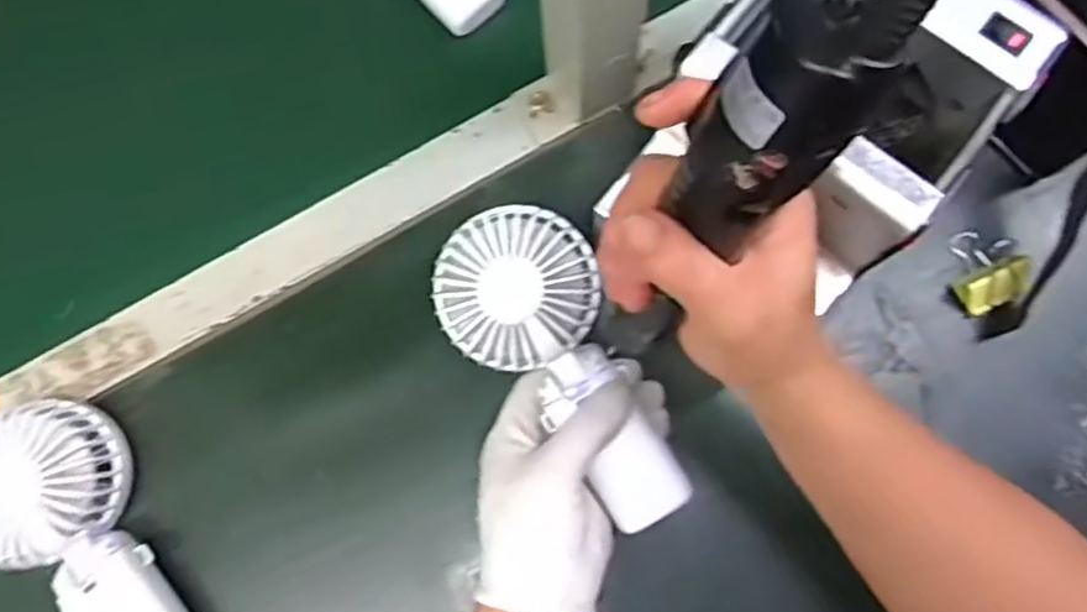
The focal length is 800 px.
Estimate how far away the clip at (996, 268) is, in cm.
46.5
